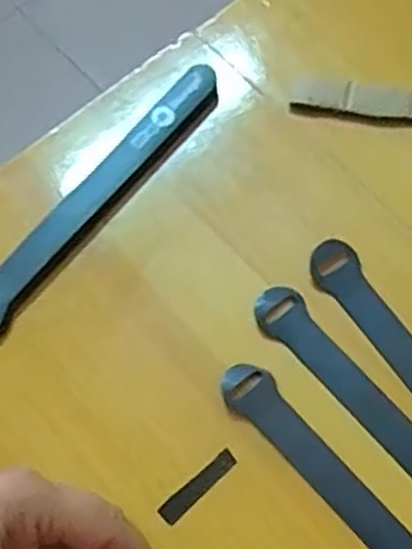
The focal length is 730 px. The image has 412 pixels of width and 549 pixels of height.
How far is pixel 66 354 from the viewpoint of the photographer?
0.38m

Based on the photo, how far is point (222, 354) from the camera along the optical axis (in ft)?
1.21

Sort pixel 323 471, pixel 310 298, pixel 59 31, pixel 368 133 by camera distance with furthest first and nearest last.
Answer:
pixel 59 31, pixel 368 133, pixel 310 298, pixel 323 471

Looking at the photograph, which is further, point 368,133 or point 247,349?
point 368,133

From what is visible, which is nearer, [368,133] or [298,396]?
[298,396]

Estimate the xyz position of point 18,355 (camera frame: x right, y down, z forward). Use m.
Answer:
(-0.097, 0.043, 0.382)

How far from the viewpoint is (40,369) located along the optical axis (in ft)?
1.24

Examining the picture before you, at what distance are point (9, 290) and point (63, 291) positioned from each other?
28mm

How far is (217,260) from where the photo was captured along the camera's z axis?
1.278 feet

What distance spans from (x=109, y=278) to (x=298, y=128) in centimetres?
13.6

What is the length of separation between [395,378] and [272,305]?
0.07 meters

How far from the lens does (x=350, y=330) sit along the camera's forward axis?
37.4 cm

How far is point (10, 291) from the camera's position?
1.276ft

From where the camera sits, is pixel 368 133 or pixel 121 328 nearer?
pixel 121 328

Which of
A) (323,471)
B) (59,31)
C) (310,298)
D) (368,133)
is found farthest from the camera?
(59,31)

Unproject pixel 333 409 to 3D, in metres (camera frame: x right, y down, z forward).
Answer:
(0.063, 0.067, 0.355)

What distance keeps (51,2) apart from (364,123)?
906 millimetres

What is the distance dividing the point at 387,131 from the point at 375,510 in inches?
8.45

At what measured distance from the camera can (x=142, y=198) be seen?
0.41m

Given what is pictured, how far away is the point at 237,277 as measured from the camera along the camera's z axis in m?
0.39

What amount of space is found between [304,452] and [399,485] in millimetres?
48

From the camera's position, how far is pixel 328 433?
0.35 metres

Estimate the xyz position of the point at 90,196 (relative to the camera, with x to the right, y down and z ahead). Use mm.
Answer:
(-62, -40, 406)
